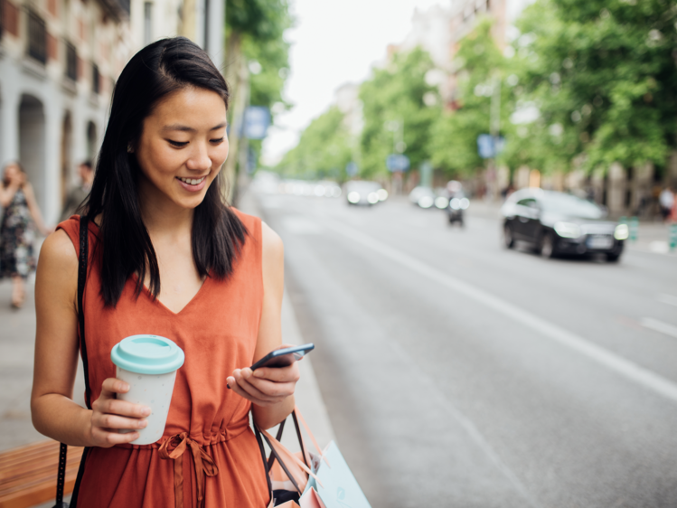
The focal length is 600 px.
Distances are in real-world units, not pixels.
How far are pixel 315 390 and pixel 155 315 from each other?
135 inches

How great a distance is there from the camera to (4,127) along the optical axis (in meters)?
12.6

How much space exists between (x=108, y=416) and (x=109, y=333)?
0.89ft

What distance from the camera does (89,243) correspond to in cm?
152

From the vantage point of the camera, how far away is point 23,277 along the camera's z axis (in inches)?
300

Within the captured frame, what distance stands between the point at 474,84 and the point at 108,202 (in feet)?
160

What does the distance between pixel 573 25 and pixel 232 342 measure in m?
29.4

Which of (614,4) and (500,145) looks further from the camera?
(500,145)

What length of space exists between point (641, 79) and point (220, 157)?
28.8 metres

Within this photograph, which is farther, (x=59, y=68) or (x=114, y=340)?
(x=59, y=68)

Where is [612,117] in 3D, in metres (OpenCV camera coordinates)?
(11.76, -5.88, 25.60)

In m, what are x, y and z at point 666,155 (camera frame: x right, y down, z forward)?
(14.55, -4.35, 26.43)

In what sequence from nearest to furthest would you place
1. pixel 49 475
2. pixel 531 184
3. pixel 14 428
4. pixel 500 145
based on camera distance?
pixel 49 475 < pixel 14 428 < pixel 500 145 < pixel 531 184

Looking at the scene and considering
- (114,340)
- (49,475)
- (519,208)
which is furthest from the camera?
(519,208)

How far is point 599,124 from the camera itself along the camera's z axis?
92.5 ft

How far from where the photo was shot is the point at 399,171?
223 ft

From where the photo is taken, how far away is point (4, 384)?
4.60m

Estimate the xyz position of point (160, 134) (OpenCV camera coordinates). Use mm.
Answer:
(-436, -293, 1460)

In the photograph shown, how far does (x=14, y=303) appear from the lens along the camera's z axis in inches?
295

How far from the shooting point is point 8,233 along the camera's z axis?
7.61 m

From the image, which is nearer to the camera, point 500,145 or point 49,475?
point 49,475

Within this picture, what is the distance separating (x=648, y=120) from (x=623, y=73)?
229 centimetres

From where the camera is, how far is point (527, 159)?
39866 mm
